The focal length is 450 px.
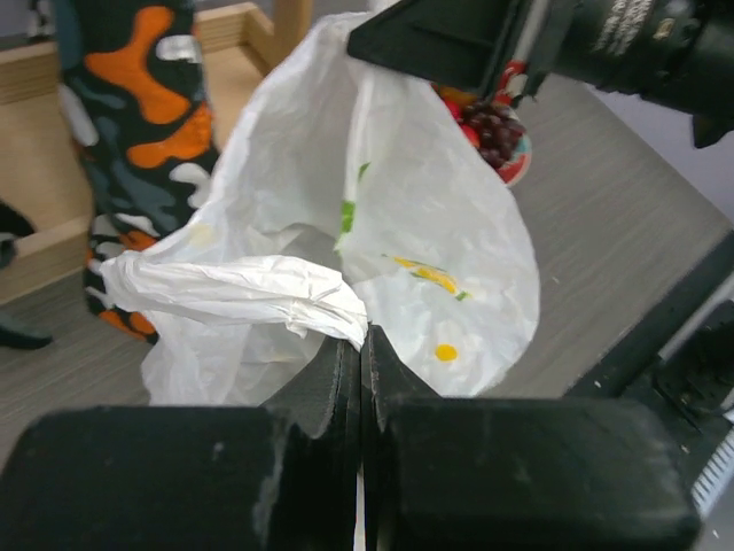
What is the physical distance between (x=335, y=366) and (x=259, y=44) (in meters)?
0.57

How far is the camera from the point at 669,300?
571mm

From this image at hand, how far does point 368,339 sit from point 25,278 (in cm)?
38.2

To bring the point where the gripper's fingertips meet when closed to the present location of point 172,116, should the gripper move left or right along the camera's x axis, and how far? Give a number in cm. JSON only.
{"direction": "left", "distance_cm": 8.4}

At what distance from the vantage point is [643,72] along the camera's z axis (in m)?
0.21

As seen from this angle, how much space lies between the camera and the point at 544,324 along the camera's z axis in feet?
1.66

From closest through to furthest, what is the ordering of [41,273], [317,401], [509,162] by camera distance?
[317,401] → [41,273] → [509,162]

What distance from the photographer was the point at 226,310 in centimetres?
11.9

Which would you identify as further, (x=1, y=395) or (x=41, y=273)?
(x=41, y=273)

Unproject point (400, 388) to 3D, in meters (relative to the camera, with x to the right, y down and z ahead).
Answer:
(0.006, 0.022, 0.089)

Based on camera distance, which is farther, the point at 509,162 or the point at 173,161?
the point at 509,162

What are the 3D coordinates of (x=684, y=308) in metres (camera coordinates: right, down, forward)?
(0.405, 0.039, 0.571)

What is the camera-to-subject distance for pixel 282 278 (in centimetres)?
12.1

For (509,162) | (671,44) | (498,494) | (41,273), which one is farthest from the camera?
(509,162)

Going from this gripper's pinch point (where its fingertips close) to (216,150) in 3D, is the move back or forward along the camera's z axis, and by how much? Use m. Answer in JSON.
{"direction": "forward", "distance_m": 0.088}

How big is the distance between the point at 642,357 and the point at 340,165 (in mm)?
444

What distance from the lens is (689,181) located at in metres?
0.70

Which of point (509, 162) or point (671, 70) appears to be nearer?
point (671, 70)

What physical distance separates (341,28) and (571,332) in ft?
1.35

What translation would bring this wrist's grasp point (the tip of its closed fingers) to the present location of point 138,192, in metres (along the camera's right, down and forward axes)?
(-0.119, -0.064, 0.089)

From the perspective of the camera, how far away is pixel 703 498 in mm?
446

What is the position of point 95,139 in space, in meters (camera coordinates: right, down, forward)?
(-0.132, -0.067, 0.215)

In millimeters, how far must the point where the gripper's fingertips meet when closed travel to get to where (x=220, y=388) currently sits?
60

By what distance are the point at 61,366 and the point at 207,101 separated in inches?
11.31

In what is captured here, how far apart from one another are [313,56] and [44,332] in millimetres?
289

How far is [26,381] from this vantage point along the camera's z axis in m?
0.36

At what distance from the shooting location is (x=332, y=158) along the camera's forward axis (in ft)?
0.94
